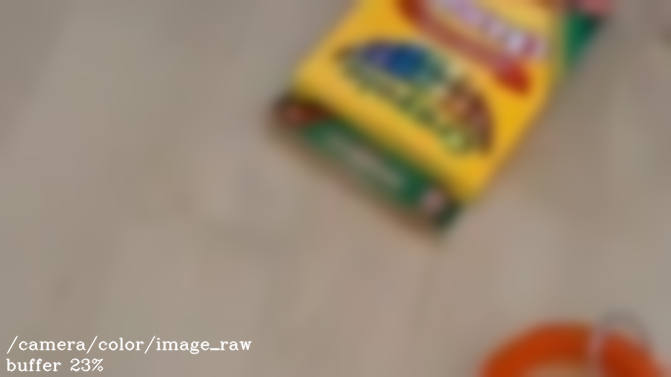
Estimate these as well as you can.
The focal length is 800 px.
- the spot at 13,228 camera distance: 24.0 cm
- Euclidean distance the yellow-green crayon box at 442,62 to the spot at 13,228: 14.8 cm
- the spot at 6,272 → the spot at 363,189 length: 11.4 cm
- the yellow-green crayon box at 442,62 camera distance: 27.3 cm
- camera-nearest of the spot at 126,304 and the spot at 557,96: The spot at 126,304
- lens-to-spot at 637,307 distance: 24.8 cm
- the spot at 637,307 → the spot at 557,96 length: 7.9 cm
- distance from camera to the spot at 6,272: 23.3 cm
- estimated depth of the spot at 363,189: 25.9 cm
